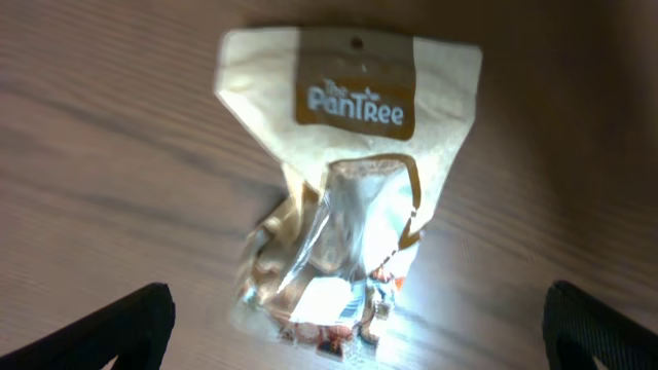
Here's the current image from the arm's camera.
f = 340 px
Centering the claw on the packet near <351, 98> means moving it 1.2 cm to the right and 3.5 cm up.
